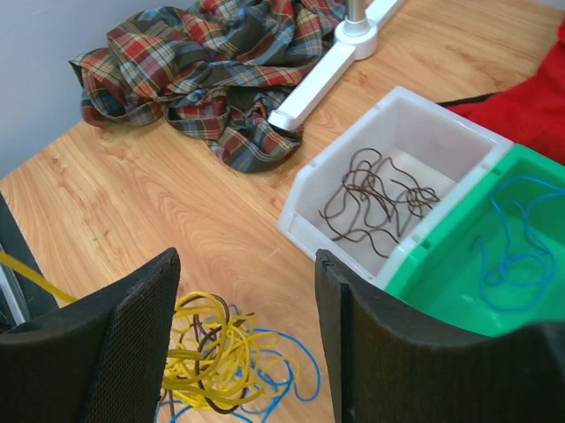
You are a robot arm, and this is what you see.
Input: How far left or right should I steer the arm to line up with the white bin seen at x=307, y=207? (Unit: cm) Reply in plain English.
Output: Compared with the fingertips, the white bin seen at x=307, y=207 sits off to the side by 4.9 cm right.
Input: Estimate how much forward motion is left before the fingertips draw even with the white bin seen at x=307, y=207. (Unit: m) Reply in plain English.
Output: In the gripper's forward direction, the gap from the tips to the white bin seen at x=307, y=207 measures 0.164 m.
